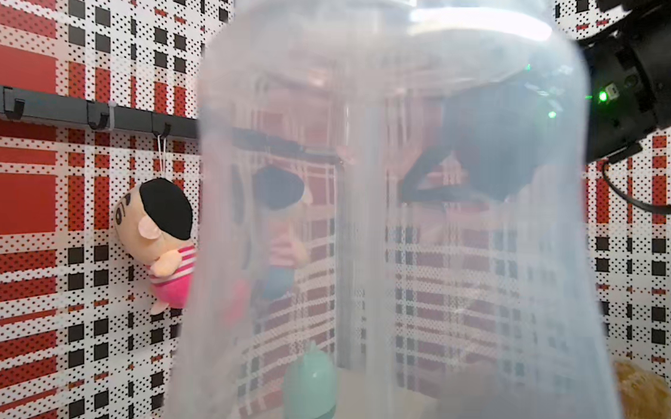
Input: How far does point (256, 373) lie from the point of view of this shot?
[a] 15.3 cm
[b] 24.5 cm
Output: a
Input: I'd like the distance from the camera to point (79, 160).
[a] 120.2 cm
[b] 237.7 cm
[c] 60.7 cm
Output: c
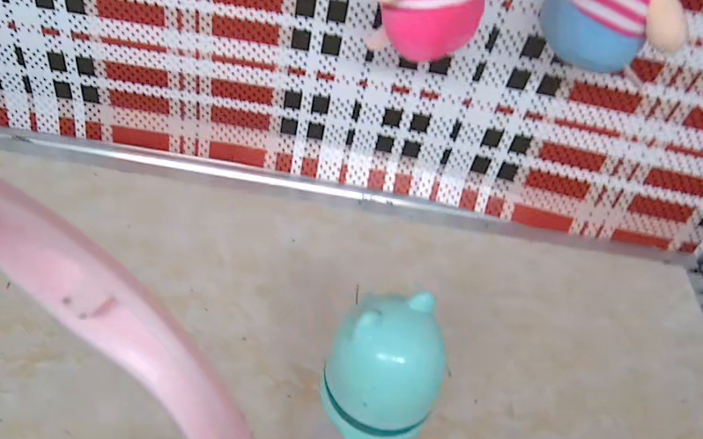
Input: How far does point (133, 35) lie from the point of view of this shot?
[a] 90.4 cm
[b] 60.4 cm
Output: b
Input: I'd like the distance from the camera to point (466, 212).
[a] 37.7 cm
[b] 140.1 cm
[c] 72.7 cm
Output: c
